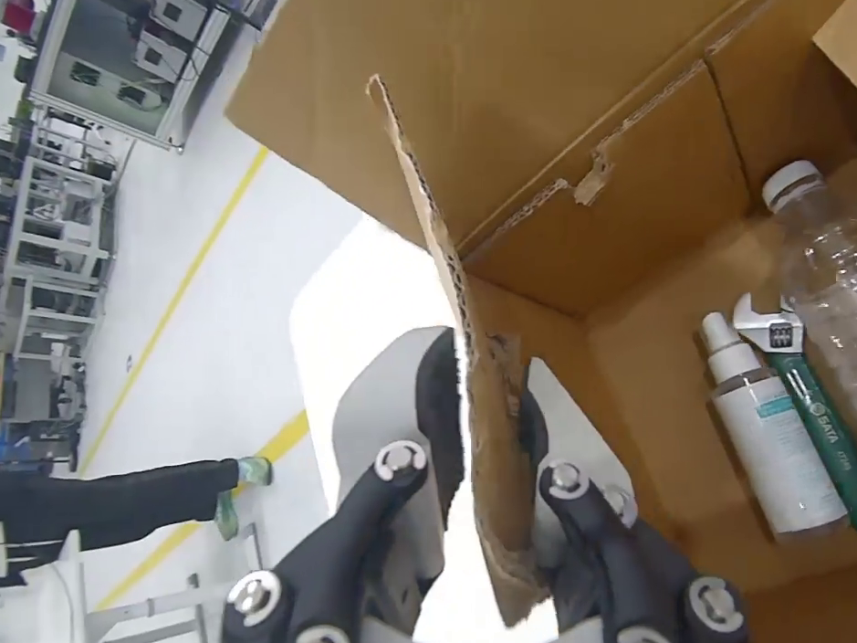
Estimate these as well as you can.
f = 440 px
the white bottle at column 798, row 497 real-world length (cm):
13.0
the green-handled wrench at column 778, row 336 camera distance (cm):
24.0
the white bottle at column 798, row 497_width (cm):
3.6
